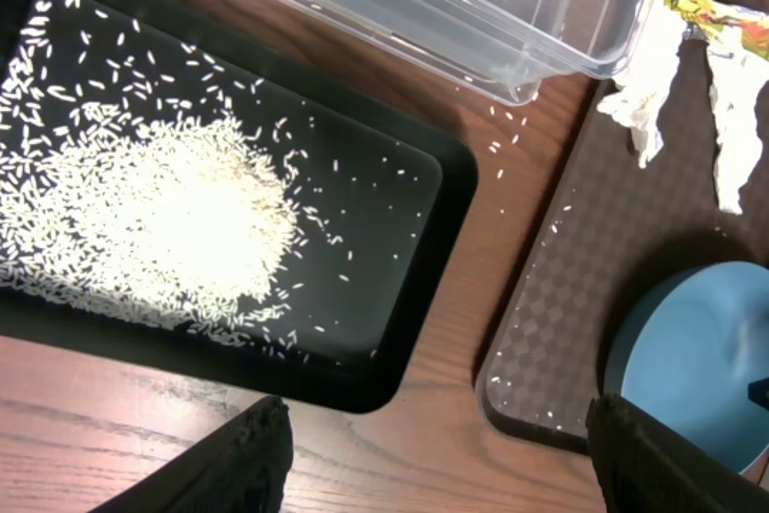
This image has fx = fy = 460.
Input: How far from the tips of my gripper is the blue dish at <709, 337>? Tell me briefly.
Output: I'd put it at 42.6 cm.
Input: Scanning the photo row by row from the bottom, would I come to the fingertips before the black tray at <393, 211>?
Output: Yep.
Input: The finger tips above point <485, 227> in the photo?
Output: Nope.
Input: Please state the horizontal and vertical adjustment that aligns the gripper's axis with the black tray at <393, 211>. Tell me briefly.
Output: Move the gripper 2.9 cm left and 4.0 cm down.
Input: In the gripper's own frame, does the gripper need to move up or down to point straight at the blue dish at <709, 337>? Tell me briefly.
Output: Move down.
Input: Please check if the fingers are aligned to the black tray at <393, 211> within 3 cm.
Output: nope
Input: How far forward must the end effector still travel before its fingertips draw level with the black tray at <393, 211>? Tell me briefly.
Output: 23.0 cm ahead.
